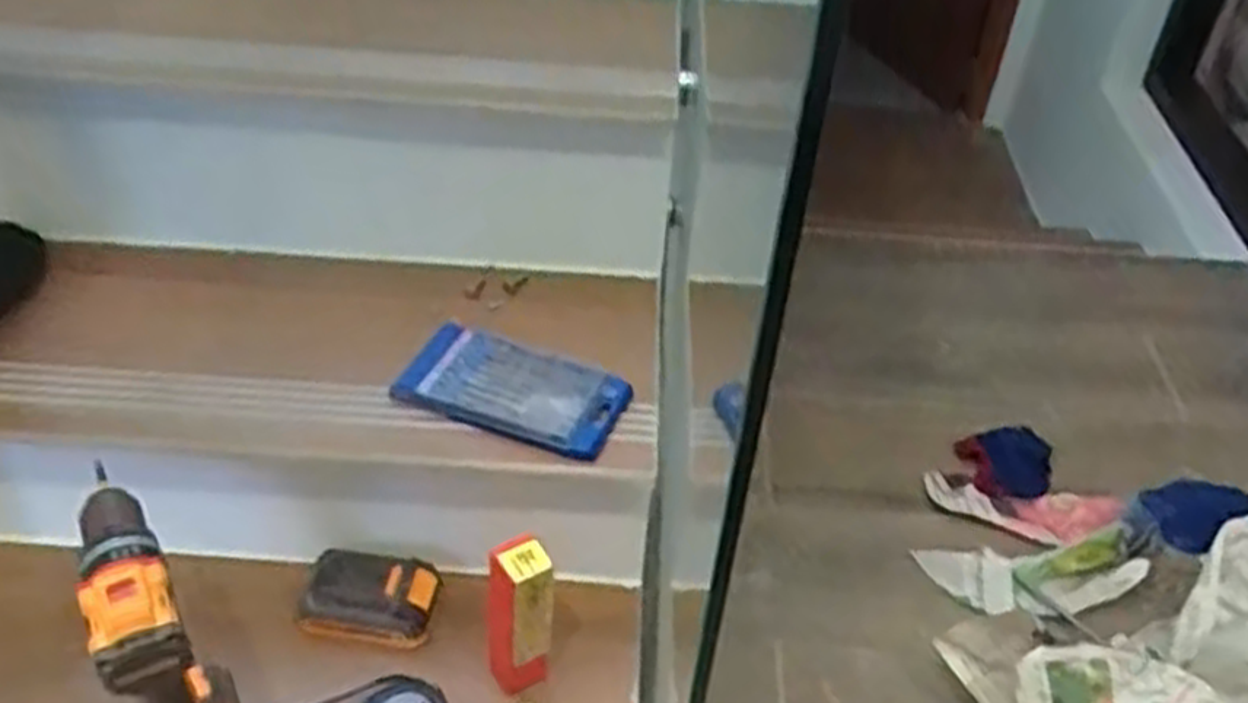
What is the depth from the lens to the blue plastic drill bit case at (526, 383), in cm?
94.5
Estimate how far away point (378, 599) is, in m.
0.950
